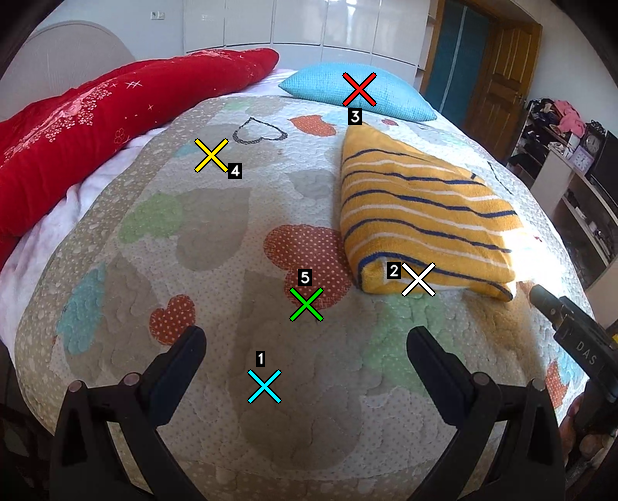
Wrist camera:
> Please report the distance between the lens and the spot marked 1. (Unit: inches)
5.3
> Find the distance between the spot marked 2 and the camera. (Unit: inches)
7.1
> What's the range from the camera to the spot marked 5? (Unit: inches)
7.0
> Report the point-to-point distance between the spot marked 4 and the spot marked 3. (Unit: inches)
16.9
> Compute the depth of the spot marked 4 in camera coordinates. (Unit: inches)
12.8
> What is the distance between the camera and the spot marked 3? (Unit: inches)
19.3
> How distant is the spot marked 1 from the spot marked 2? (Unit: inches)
5.6
